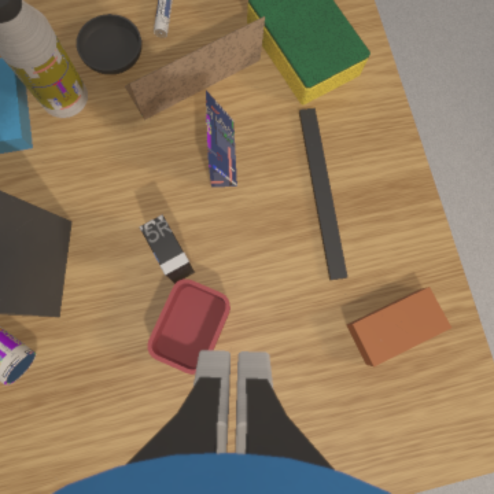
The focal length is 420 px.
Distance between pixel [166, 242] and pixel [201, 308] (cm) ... 8.0
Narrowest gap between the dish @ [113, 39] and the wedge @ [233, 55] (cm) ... 1.2
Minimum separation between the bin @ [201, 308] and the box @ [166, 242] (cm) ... 0.4
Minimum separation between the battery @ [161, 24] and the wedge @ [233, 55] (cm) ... 2.7
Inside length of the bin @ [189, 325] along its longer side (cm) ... 6.5
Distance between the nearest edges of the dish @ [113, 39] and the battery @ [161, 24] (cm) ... 1.4
